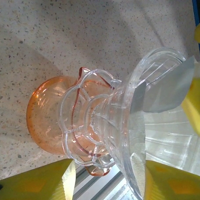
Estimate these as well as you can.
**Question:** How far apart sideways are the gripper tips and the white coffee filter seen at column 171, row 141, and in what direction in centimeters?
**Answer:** right: 5.3

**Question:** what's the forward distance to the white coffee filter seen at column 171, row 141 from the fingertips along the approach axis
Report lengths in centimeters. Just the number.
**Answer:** 4.6

